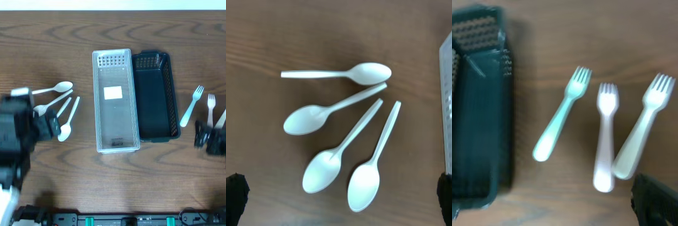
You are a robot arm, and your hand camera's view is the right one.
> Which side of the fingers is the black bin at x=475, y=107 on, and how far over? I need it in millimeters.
Left 104 millimeters
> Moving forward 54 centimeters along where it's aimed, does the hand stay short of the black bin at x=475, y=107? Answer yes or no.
No
